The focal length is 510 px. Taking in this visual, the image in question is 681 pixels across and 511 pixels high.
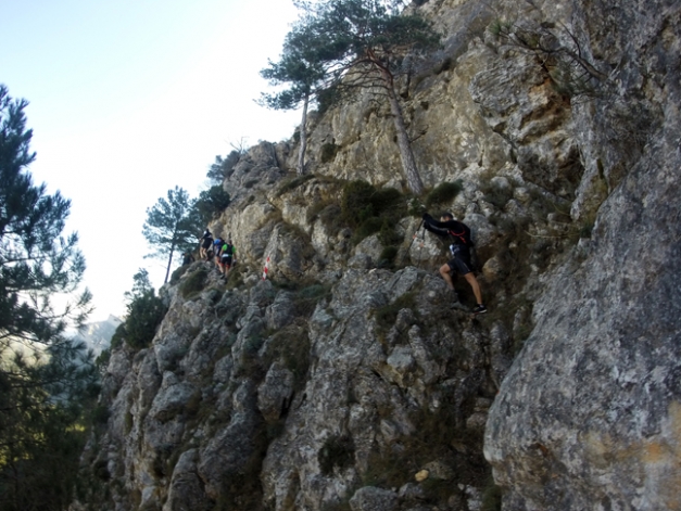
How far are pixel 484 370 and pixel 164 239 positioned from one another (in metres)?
33.3

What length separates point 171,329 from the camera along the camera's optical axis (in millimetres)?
20743

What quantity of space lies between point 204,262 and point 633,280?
73.4 ft

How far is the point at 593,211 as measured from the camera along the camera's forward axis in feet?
31.3

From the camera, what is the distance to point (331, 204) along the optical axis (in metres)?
20.0

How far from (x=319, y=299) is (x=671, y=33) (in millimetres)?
10758

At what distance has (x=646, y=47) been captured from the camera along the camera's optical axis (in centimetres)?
723

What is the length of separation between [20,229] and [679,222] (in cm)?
1357

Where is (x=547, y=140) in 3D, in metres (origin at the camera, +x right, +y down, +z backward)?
(5.40, -3.00, -13.20)

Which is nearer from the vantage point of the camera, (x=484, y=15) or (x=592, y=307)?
(x=592, y=307)

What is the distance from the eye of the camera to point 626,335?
613 centimetres

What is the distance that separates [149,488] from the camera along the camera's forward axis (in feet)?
46.1

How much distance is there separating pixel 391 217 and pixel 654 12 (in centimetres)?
1042

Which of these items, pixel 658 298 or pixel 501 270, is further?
pixel 501 270

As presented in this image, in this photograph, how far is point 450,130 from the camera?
18645 millimetres

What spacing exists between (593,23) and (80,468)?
14.3 metres

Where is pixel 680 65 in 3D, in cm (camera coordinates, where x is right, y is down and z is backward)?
(450, -252, -672)

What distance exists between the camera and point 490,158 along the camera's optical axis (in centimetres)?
1608

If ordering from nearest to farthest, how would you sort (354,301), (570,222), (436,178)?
(570,222)
(354,301)
(436,178)

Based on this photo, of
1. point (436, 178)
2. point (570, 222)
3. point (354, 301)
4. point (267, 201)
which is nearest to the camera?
point (570, 222)

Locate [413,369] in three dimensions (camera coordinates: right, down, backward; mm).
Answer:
(1463, 2292, -10197)

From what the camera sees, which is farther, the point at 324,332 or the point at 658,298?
the point at 324,332

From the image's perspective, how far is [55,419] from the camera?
1168cm
